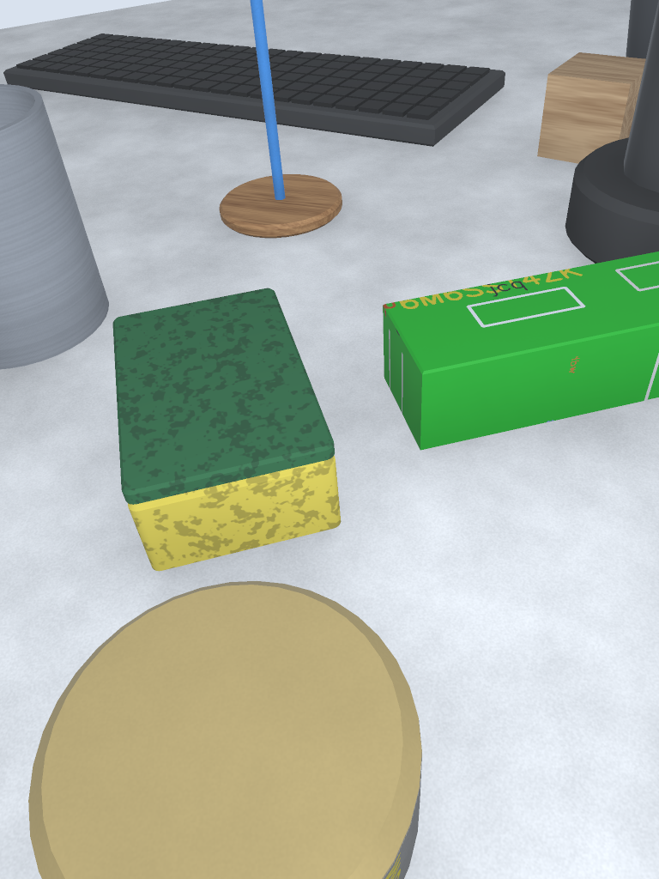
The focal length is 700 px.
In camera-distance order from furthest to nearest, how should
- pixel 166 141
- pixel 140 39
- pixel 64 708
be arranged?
pixel 140 39, pixel 166 141, pixel 64 708

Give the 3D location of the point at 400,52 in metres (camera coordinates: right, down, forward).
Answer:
(0.065, -0.357, 0.648)

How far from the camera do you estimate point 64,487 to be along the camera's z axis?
26.0 cm

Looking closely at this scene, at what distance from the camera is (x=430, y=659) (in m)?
0.20

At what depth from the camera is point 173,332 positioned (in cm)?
26.0

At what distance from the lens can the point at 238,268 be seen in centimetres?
37.2

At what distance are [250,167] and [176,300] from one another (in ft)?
0.55

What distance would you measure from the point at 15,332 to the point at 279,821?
0.24 m

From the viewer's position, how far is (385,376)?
290mm

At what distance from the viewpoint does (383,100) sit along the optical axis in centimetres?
50.2

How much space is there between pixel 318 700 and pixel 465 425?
130 millimetres

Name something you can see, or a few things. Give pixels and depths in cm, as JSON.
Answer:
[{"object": "sponge", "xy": [220, 430], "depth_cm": 21.8}, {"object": "can", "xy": [232, 747], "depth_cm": 14.9}]

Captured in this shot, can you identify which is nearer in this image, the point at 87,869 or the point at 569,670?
the point at 87,869

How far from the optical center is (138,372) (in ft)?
0.80

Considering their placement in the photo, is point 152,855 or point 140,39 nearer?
point 152,855

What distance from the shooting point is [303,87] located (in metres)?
0.54

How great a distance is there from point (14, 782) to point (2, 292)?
0.20 metres

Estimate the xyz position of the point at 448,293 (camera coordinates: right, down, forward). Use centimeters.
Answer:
(4.6, -5.7, 27.1)
